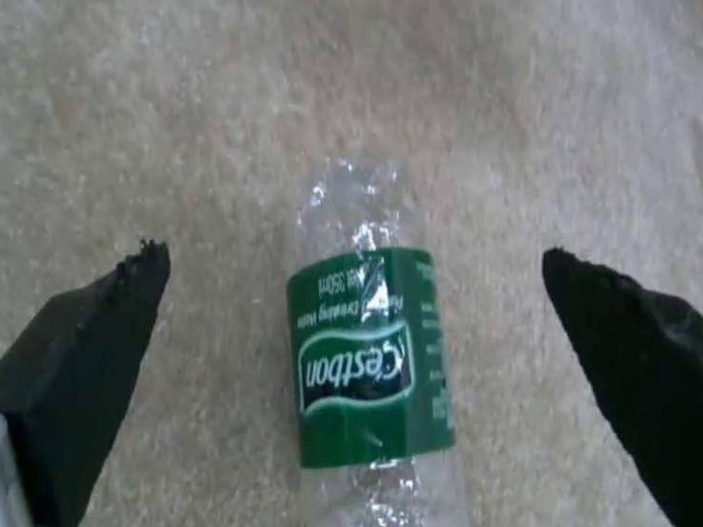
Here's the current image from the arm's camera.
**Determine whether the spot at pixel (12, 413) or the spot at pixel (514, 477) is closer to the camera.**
The spot at pixel (12, 413)

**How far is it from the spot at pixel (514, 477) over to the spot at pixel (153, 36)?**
0.243 meters

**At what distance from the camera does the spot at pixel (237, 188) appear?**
0.213 meters

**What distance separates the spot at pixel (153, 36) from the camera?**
0.212 meters

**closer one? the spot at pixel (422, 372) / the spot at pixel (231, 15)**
The spot at pixel (422, 372)

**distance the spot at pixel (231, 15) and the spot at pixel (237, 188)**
0.075 meters

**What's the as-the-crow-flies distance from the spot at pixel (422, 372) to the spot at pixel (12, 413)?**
0.121 meters

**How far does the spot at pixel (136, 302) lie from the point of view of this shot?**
0.101 meters

